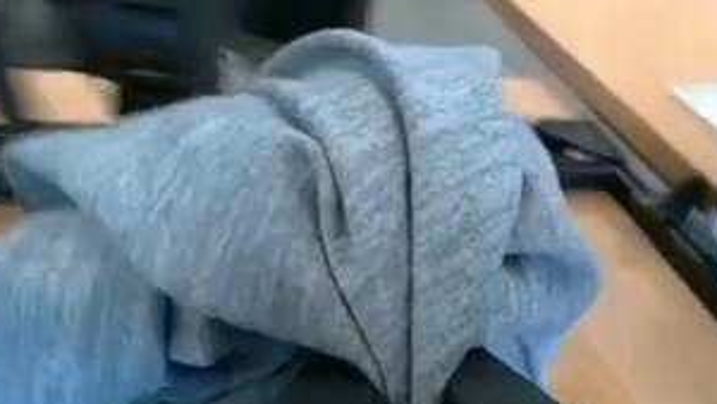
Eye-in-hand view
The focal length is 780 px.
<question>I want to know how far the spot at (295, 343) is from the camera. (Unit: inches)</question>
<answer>3.6</answer>
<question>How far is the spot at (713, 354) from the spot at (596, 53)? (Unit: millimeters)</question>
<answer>428</answer>
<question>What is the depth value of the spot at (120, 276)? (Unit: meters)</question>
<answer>0.101</answer>
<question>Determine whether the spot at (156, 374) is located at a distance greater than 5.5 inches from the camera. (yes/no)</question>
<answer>no</answer>
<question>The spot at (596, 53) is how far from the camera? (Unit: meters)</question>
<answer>0.850</answer>
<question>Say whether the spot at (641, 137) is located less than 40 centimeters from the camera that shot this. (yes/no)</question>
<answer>no</answer>
